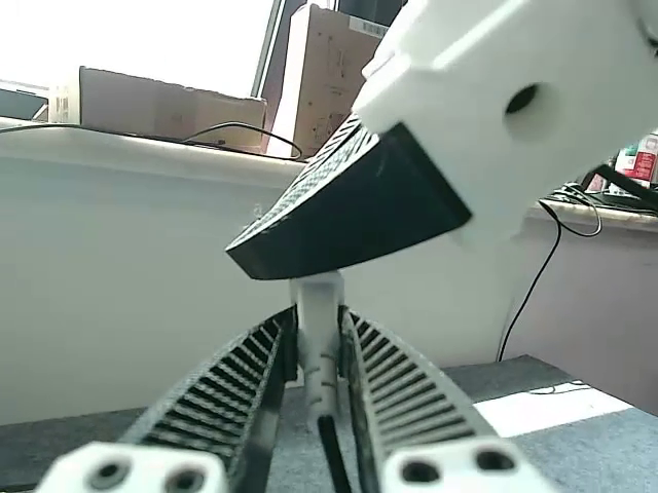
### What margin of depth does the slim white plug seen at (320,371) have over pixel (192,473)?
53 millimeters

### Range to pixel (87,427)?
435 millimeters

### Seen from the camera, which is farther off, pixel (304,346) or pixel (187,252)?
Pixel (187,252)

### how far between the slim white plug seen at (320,371) and pixel (304,346)
8 millimeters

### Estimate how far from the lens pixel (39,383) is.
414 millimeters

### How far does the camera sit from pixel (128,280)?
437 millimeters

### Tell me the distance from the viewpoint to pixel (40,443).
419 millimeters

